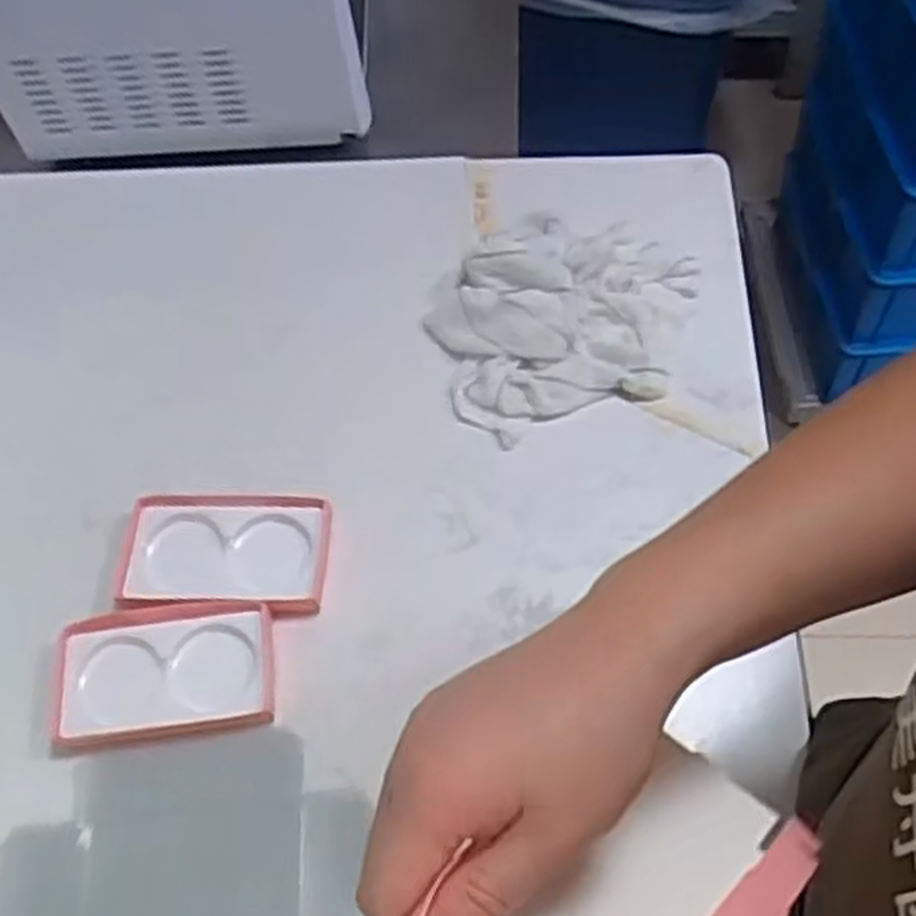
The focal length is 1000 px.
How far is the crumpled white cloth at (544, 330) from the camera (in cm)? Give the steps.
Edge pixels: (423, 318), (685, 318)
True size ~ 21.6 cm
Size in the image = 685 - 423 = 262 px
Depth = focal length * true size / size in the image = 1000 * 21.6 / 262 = 82.4 cm
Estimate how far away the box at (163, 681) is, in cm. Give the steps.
Edge pixels: (56, 688), (274, 657)
True size ~ 15.3 cm
Size in the image = sqrt((274 - 56)**2 + (688 - 657)**2) = 220 px
Depth = focal length * true size / size in the image = 1000 * 15.3 / 220 = 69.5 cm
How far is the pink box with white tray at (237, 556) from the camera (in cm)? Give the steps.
Edge pixels: (124, 548), (328, 558)
True size ~ 15.0 cm
Size in the image = sqrt((328 - 124)**2 + (558 - 548)**2) = 204 px
Depth = focal length * true size / size in the image = 1000 * 15.0 / 204 = 73.5 cm
